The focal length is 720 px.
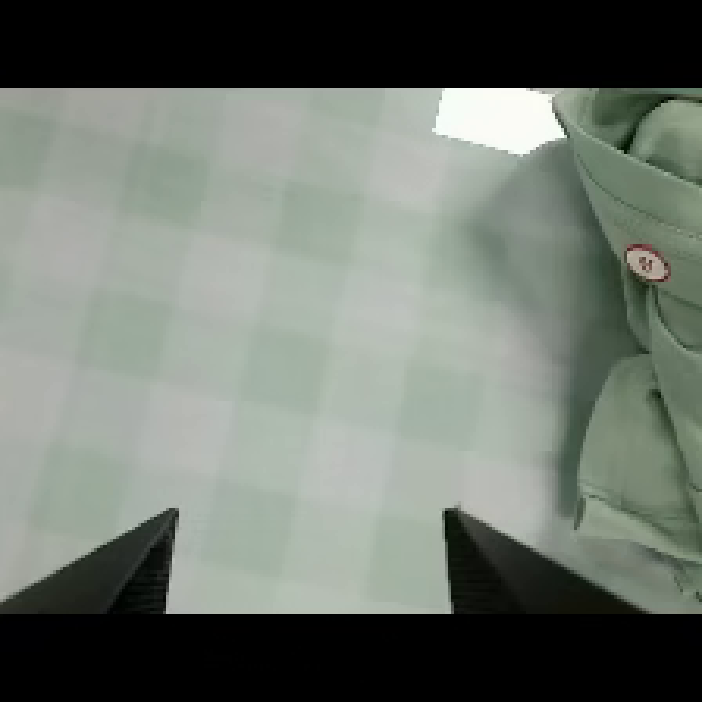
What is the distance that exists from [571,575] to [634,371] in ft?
0.721

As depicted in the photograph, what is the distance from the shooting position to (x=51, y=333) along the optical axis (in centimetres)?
34.1

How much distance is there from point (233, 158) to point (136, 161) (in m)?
0.049

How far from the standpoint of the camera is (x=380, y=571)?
0.337 metres

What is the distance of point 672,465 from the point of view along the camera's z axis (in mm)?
334

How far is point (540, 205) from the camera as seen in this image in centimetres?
38.1

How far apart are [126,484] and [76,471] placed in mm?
23

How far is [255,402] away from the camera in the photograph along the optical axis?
0.345 metres

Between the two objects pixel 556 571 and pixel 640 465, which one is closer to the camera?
pixel 556 571

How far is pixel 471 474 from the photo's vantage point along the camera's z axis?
349mm

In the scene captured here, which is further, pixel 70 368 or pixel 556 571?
pixel 70 368

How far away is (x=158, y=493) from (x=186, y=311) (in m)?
0.088

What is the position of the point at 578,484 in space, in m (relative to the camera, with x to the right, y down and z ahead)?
(0.133, 0.045, 0.348)

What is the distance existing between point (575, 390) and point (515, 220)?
3.69 inches

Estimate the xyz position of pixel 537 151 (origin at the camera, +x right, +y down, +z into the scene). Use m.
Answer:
(0.125, -0.129, 0.387)

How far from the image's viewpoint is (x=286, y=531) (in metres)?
0.336

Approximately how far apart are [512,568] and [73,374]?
0.244 meters

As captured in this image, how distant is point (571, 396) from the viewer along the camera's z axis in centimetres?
36.2

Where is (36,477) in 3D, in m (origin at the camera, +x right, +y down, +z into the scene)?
(-0.122, 0.039, 0.328)

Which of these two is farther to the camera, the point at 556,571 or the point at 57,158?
the point at 57,158

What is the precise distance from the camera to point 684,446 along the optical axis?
1.041 ft
